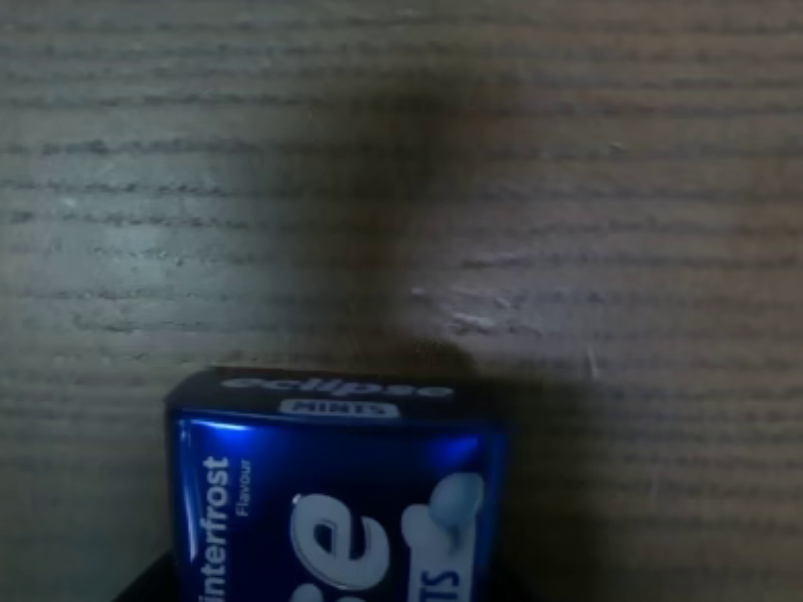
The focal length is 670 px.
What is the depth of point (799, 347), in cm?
9.3
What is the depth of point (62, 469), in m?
0.096
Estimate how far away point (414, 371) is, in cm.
9.3
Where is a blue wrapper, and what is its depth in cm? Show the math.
Position in the image: (334, 467)
Opposite edges: (175, 540), (492, 540)
Apparent size = 492 - 175 = 317 px
True size ≈ 3.2 cm
Distance from the camera = focal length * true size / apparent size = 670 * 3.2 / 317 = 6.8 cm
